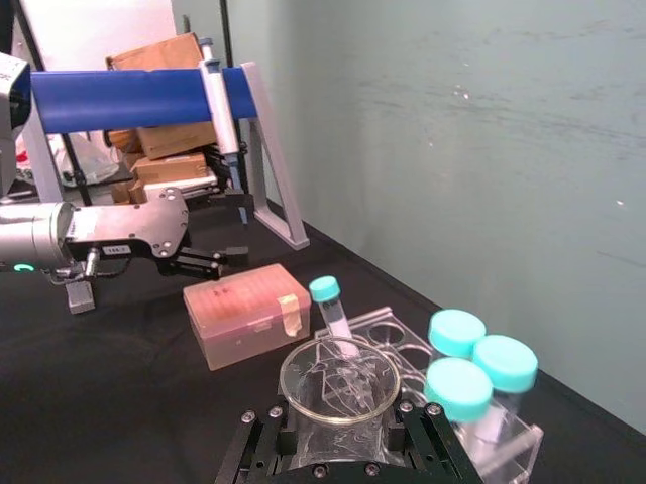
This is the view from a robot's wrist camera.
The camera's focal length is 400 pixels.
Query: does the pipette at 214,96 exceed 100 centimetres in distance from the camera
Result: Nope
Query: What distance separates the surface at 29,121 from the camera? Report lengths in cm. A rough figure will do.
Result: 43 centimetres
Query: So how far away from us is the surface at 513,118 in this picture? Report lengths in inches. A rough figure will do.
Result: 28 inches
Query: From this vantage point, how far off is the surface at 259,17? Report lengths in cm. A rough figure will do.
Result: 141 centimetres
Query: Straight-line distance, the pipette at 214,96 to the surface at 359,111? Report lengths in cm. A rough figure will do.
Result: 65 centimetres
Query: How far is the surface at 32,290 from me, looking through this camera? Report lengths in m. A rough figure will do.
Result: 0.53 metres
